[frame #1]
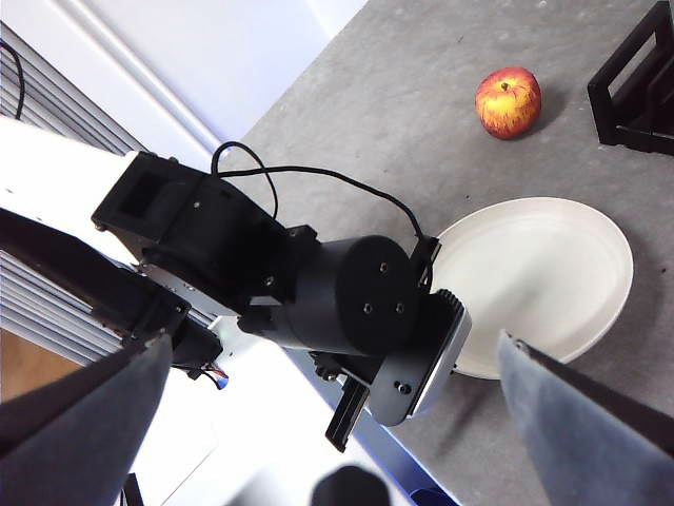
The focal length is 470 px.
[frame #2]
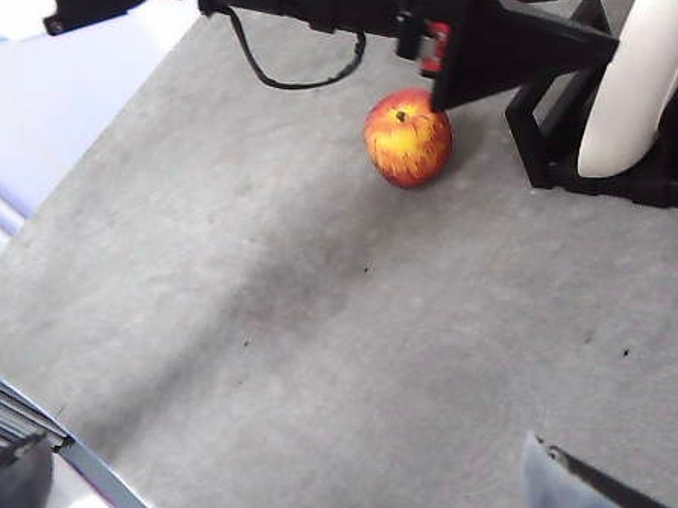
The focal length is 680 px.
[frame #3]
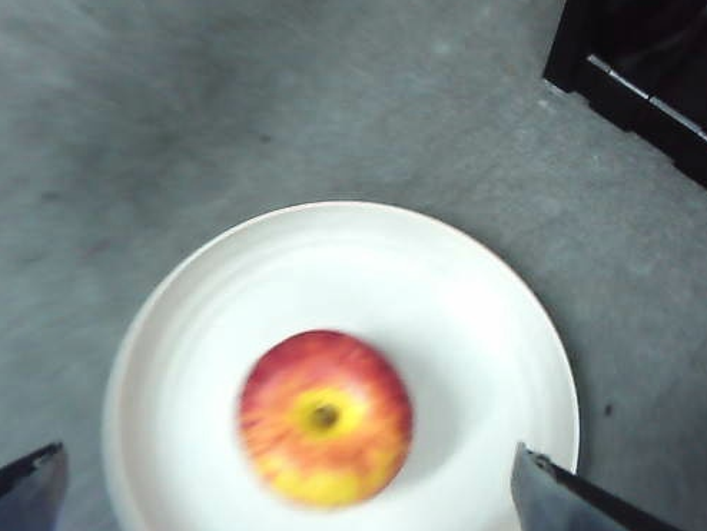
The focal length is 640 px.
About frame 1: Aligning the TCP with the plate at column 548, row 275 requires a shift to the right.
